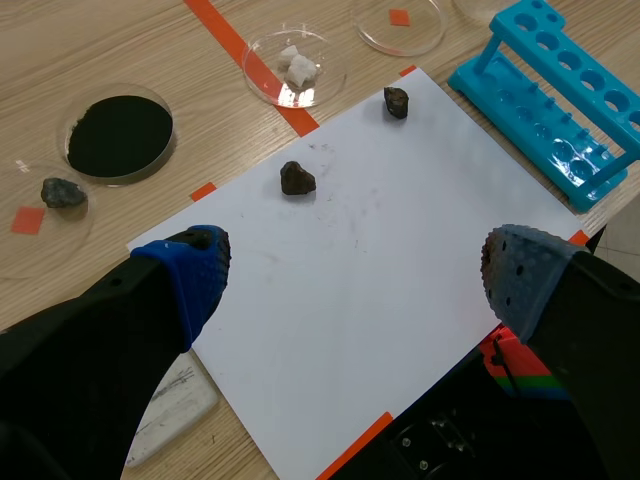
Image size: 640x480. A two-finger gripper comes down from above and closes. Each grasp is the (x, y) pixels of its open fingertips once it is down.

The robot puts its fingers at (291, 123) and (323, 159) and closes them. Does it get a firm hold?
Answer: No

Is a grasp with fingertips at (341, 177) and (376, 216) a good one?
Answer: No

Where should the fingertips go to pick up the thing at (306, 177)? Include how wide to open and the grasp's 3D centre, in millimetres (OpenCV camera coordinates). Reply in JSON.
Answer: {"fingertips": [[280, 164], [312, 203]], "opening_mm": 43, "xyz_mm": [-21, -49, 308]}

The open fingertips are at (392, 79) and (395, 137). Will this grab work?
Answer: Yes

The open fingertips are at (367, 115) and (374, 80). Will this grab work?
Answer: No

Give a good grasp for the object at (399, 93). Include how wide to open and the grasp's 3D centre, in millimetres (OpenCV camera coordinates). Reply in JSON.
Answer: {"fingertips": [[368, 104], [418, 110]], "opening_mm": 44, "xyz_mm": [61, -122, 343]}

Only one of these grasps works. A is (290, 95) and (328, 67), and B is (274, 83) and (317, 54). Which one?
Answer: B

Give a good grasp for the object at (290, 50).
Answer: [[276, 83], [313, 56]]

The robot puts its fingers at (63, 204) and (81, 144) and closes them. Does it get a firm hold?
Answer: No

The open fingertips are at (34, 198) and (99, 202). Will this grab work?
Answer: Yes

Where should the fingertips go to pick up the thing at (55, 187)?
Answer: [[60, 226], [74, 176]]

